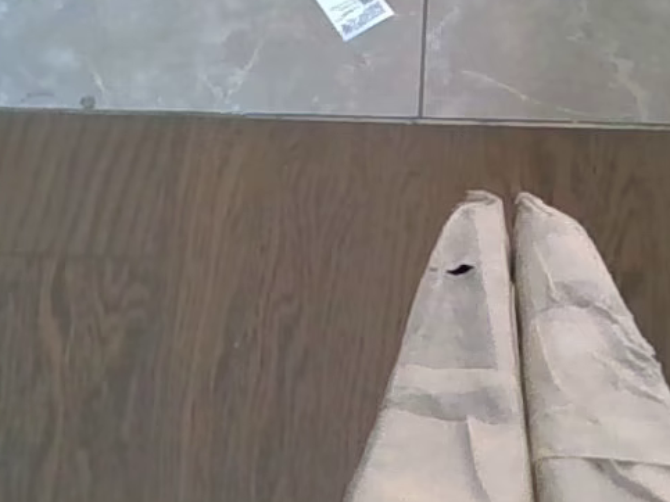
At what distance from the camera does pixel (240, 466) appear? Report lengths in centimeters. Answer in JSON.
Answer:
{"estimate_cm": 69.0}
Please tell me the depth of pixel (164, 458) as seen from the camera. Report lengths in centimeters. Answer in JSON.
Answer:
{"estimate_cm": 69.8}
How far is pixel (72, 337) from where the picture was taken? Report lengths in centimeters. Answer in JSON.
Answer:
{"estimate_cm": 73.9}
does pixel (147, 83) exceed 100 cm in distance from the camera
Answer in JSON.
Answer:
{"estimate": false}
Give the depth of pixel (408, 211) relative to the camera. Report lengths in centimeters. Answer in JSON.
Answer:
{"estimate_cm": 75.6}
